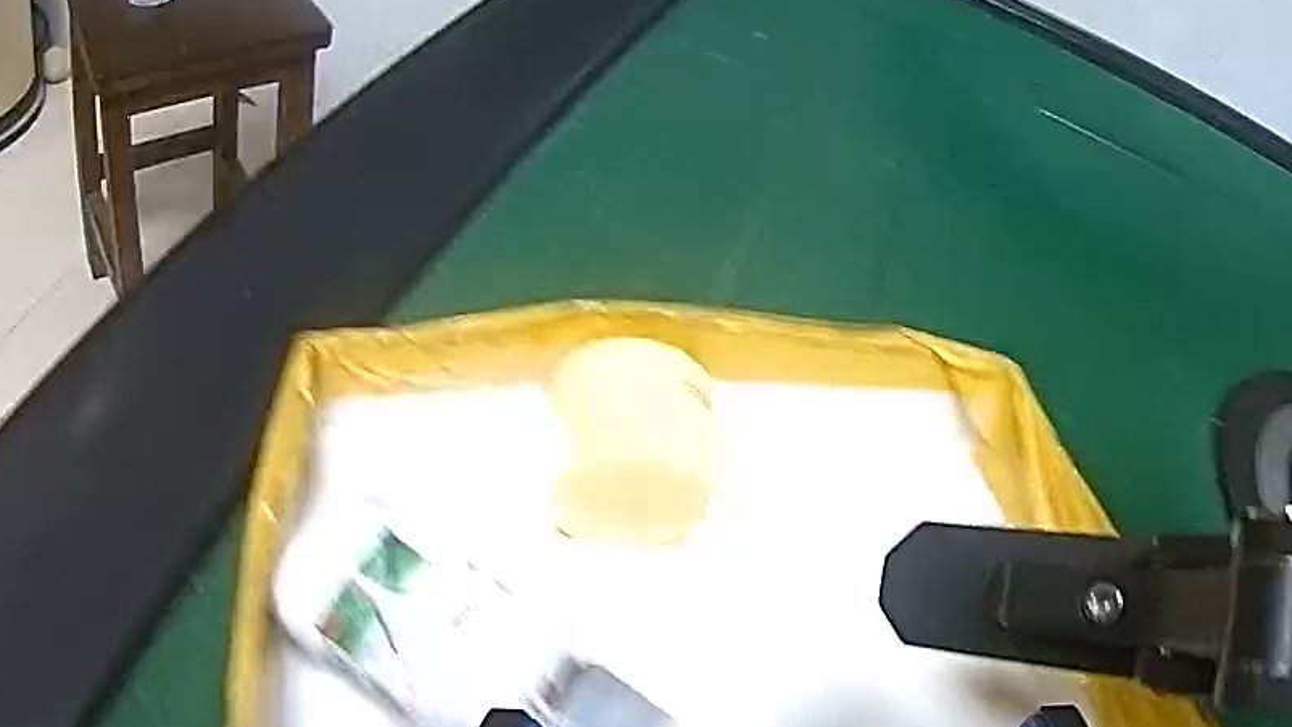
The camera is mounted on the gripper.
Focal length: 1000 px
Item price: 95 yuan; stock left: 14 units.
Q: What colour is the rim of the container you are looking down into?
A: The rim of the container is yellow.
Q: Is the yellow jar at [637, 444]'s width under 0.07 meters?
A: yes
Q: What's the range from the camera to the yellow-rimmed white tray at [653, 339], in meters?
A: 0.226
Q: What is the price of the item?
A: The item's price is 95 yuan.
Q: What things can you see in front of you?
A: A lined container, a pale yellow cylinder, a white packaged item, a stool, a green surface and black gripper parts.
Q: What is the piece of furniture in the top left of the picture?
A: It is a wooden stool.
